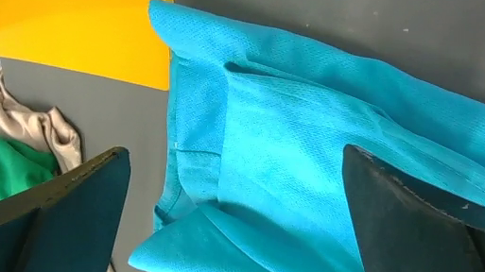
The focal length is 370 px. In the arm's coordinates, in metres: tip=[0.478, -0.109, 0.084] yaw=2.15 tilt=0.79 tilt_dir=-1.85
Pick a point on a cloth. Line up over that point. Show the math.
Cloth: pixel (268, 102)
Going straight down, the gripper lands at: (283, 123)
Gap right in the picture ~ -0.007 m
Gap up in the picture ~ 0.011 m
Picture right, in the arm's axes = (cos(yaw), sin(yaw)) = (cos(2.15), sin(2.15)) = (-0.547, 0.837)
Picture up, in the arm's axes = (-sin(yaw), cos(yaw)) = (-0.837, -0.547)
Move = gap right * picture right + gap up * picture up = -0.007 * (-0.547, 0.837) + 0.011 * (-0.837, -0.547) = (-0.005, -0.012) m
New position = tip + move = (0.478, -0.109) + (-0.005, -0.012) = (0.473, -0.121) m
Distance to move = sqrt((-0.005)**2 + (-0.012)**2) = 0.013 m
Lined up to begin with (within 0.02 m)? 0.013 < 0.02, so yes
